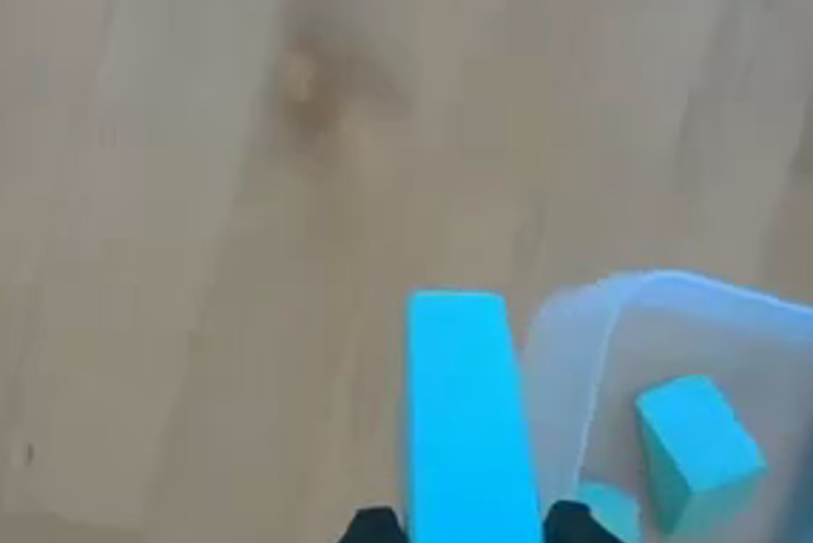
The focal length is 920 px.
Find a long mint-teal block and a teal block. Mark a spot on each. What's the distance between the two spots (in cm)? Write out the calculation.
Long mint-teal block: pixel (473, 470), depth ≈ 10.4 cm
Teal block: pixel (695, 439), depth ≈ 31.9 cm
Difference in the image plane ≈ 10.0 cm
Depth difference = 31.9 - 10.4 = 21.5 cm
Total distance = sqrt(difference in the image plane^2 + depth difference^2) = sqrt(10.0^2 + 21.5^2) = 23.7 cm
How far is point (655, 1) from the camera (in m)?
0.31
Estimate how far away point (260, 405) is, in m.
0.30
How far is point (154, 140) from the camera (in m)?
0.27
